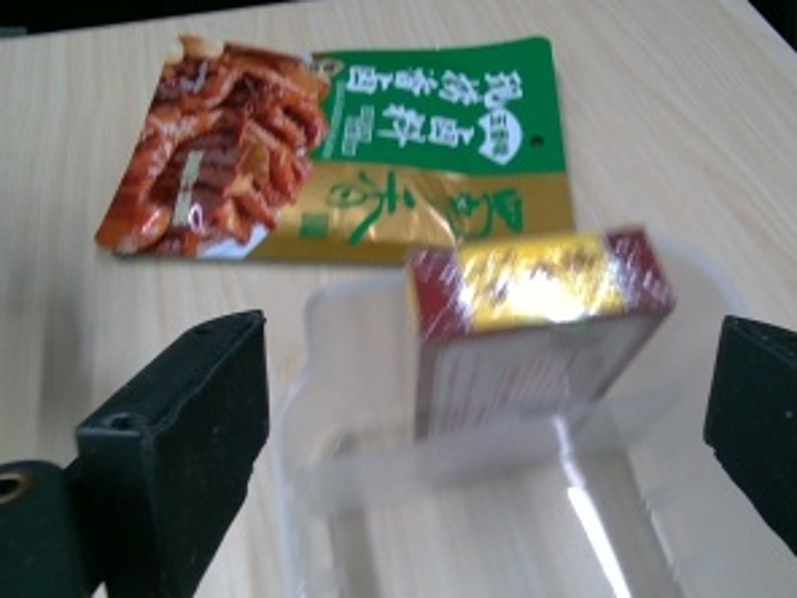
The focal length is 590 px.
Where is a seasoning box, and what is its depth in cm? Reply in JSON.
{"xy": [542, 308], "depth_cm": 13.0}
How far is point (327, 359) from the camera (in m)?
0.191
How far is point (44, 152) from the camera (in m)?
0.313
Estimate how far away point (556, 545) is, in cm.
22.1
